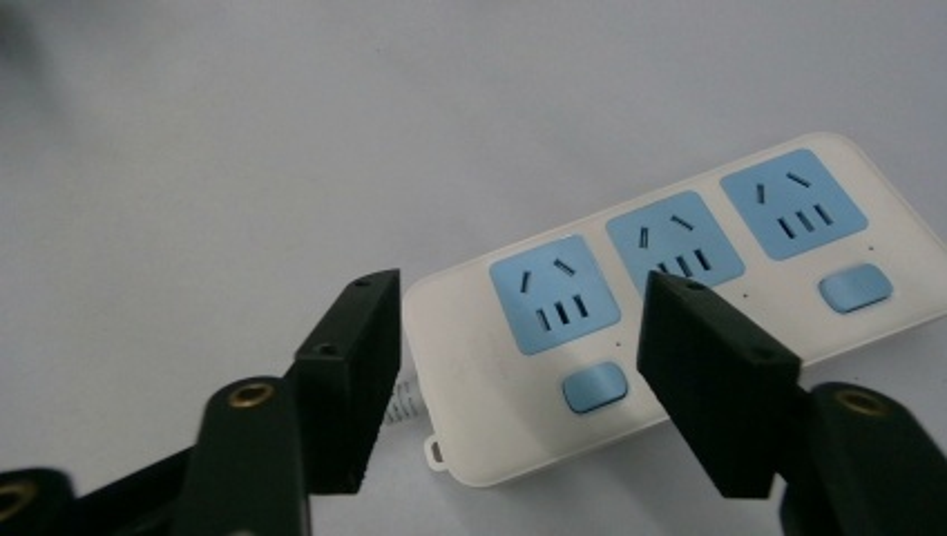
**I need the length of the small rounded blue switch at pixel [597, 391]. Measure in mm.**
19 mm

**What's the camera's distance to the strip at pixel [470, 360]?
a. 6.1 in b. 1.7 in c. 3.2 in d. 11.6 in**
a

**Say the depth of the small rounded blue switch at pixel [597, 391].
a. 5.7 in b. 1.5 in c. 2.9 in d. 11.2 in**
a

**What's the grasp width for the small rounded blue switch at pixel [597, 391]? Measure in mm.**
12 mm

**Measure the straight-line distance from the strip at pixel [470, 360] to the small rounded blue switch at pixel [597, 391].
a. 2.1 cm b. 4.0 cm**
b

